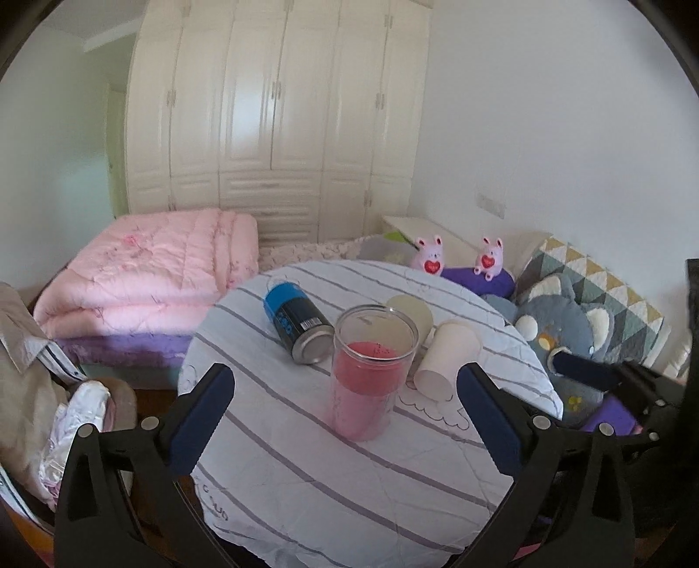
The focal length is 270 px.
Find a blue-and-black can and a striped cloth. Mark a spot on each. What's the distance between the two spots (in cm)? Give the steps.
Blue-and-black can: at (304, 330), depth: about 31.1 cm
Striped cloth: at (287, 490), depth: about 18.9 cm
Offset across the image: about 13.2 cm
Depth offset = 31.1 - 18.9 = 12.2 cm
Straight-line distance = sqrt(offset across the image^2 + depth offset^2) = sqrt(13.2^2 + 12.2^2) = 18.0 cm
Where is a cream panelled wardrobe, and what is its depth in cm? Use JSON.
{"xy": [280, 111], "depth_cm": 159.9}
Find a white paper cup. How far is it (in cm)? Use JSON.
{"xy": [457, 346], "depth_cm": 30.3}
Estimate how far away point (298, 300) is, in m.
0.35
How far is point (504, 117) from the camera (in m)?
1.10
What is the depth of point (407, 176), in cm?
211.9
